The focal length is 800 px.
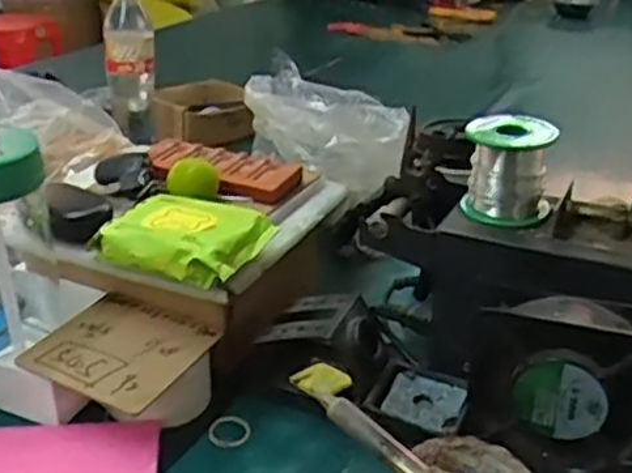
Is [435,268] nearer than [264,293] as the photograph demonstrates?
Yes

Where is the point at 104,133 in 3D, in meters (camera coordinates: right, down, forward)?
(-0.246, -0.119, 0.921)

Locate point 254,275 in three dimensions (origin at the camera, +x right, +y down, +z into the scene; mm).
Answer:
(-49, 31, 642)

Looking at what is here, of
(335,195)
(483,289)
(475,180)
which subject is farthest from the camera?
(335,195)

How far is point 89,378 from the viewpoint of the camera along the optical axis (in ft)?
1.888

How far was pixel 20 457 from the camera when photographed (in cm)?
55.9

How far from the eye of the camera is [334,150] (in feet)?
2.620

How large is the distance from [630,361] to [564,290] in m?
0.064

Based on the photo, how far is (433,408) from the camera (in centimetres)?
61.6

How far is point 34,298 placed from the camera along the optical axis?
2.320 feet

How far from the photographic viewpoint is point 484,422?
58.7 cm

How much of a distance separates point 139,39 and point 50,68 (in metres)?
0.390

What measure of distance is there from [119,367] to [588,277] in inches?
13.37

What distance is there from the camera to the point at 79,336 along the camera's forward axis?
0.622 meters

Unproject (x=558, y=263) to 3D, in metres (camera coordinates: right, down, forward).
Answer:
(0.170, 0.019, 0.568)

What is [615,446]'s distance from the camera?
0.553 m

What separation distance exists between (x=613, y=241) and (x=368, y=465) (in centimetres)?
23.9

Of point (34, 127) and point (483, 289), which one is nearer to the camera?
point (483, 289)

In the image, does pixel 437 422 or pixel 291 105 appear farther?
pixel 291 105

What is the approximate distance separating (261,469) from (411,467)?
336mm

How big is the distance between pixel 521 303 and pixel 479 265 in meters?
0.043

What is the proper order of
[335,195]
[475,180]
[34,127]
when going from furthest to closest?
[34,127], [335,195], [475,180]

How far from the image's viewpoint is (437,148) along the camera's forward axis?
712 mm
